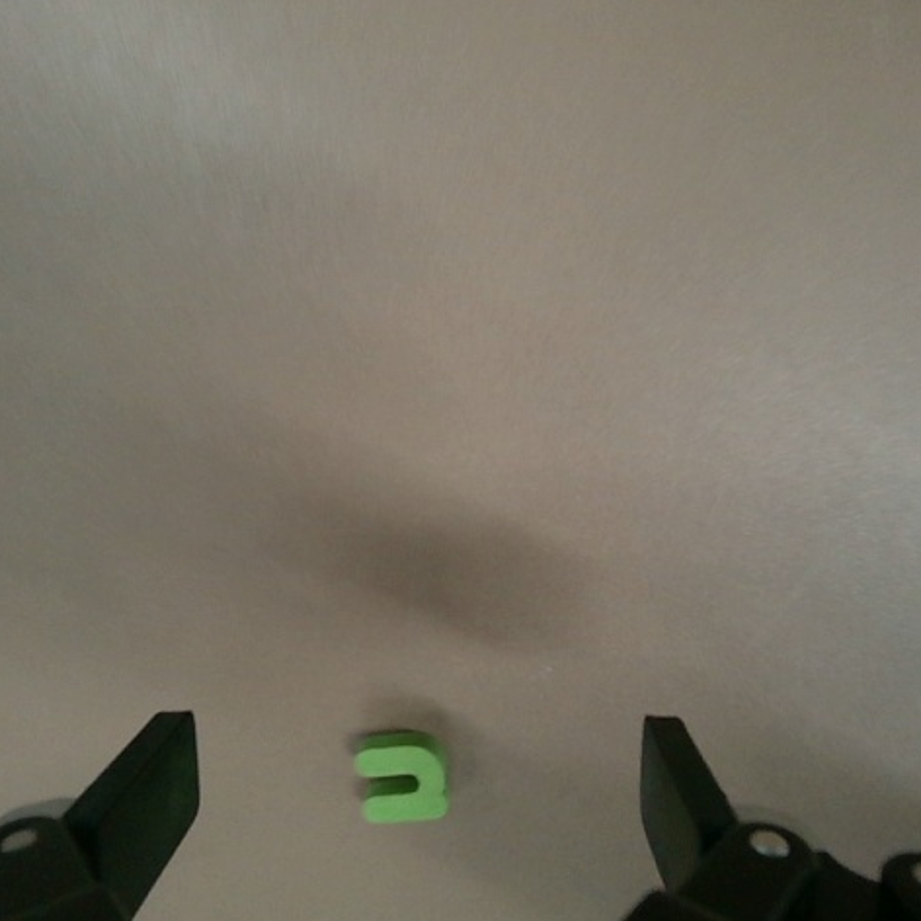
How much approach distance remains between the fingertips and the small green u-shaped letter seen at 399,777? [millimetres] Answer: 48
